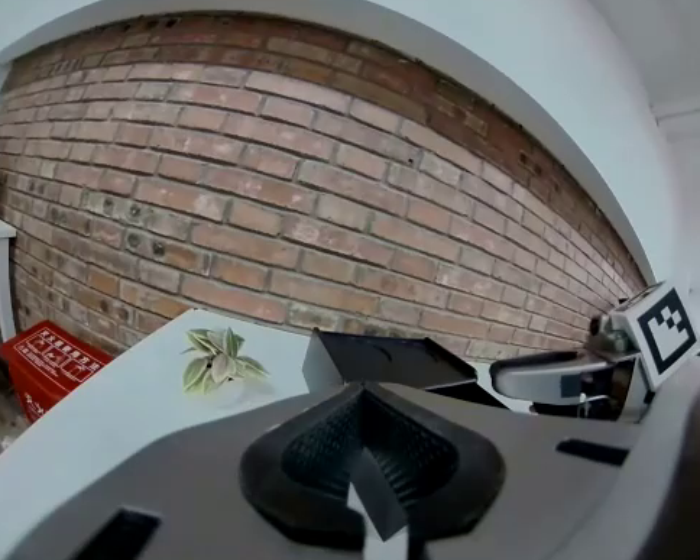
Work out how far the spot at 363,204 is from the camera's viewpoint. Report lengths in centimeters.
44.0
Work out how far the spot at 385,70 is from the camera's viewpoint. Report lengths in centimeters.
38.2
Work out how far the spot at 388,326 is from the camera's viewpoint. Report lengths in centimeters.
49.7
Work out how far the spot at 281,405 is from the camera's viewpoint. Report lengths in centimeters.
8.8
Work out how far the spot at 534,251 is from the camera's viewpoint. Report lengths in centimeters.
54.1
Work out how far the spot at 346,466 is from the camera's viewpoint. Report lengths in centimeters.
8.7
